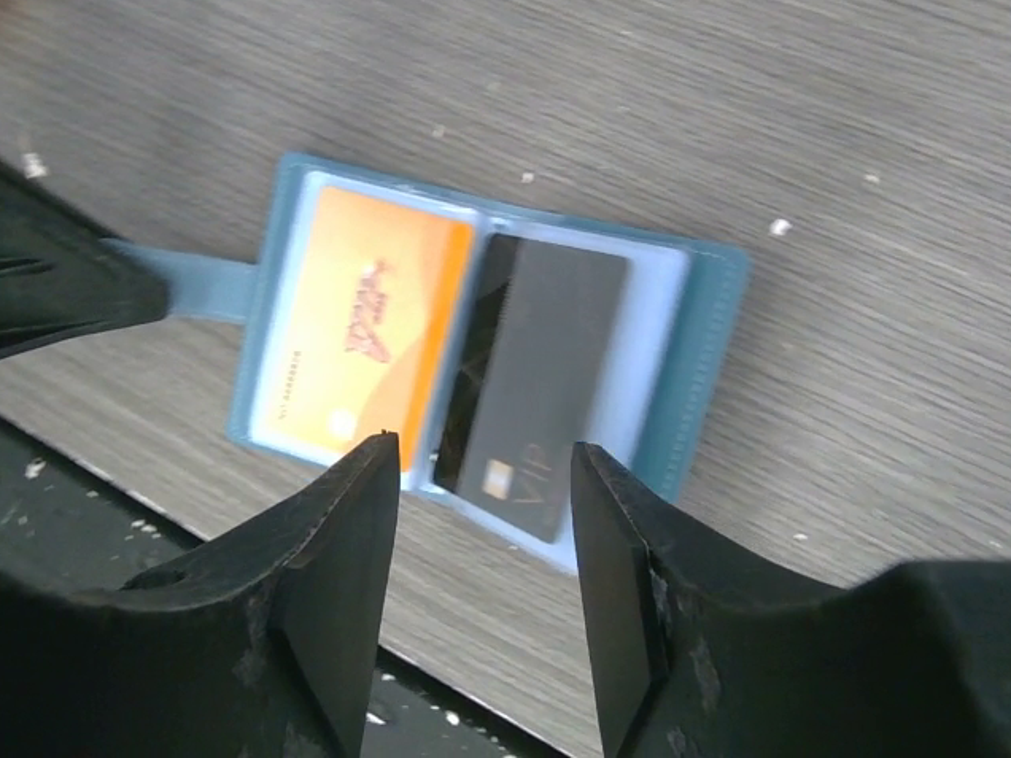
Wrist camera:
1. Does the orange-gold card near (387, 250) span more than 3 cm in width? Format: JSON
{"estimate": true}
2. Across the image, toward the orange-gold card near (387, 250), which way does the dark grey card near (565, 290) need to go? Left or right? Format: JSON
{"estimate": "left"}
